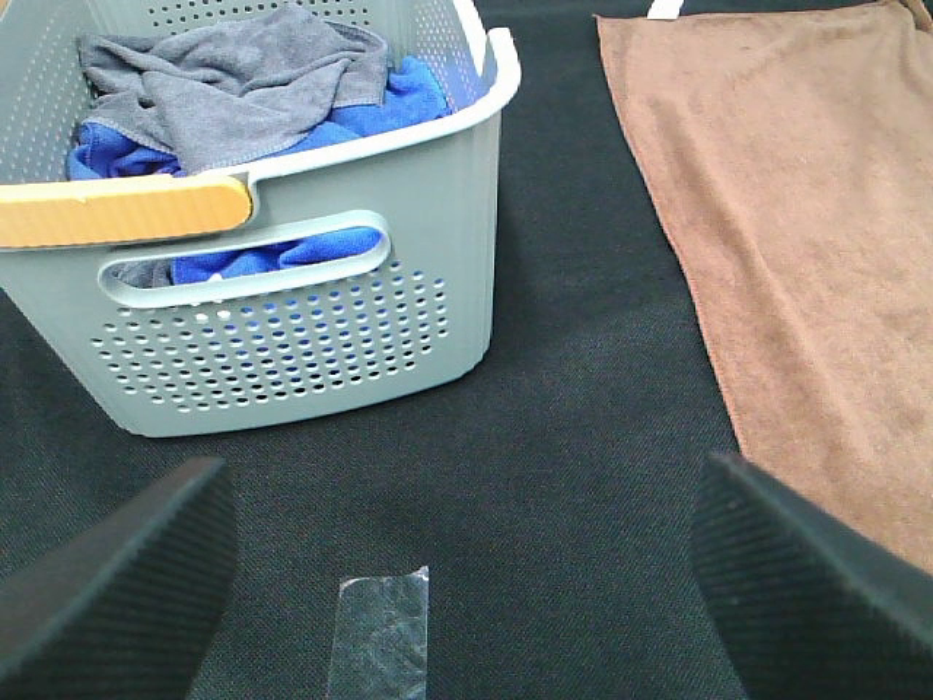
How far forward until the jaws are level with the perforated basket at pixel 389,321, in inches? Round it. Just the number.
9
